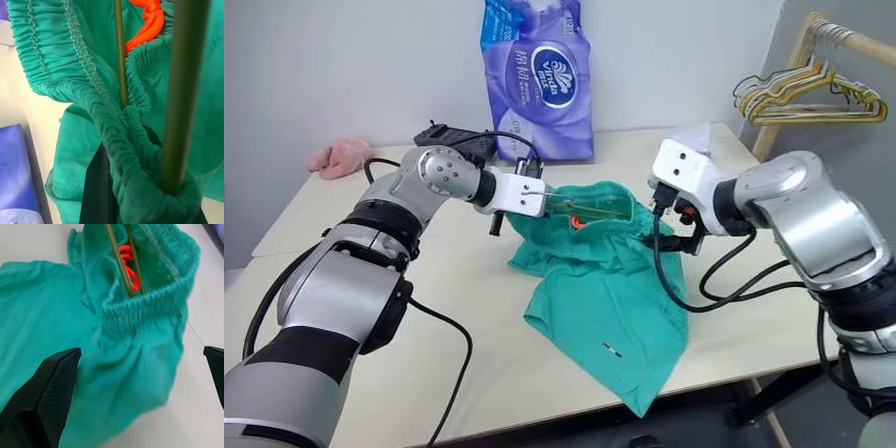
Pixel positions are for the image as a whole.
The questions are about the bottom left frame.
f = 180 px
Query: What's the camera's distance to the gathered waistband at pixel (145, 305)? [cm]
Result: 10.1 centimetres.
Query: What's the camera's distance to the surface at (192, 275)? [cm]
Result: 10.7 centimetres.
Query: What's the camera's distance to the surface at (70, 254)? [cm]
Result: 26.3 centimetres.
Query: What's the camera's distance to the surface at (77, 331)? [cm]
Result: 23.7 centimetres.
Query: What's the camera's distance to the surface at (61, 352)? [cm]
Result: 9.3 centimetres.
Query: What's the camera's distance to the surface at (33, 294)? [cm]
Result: 23.7 centimetres.
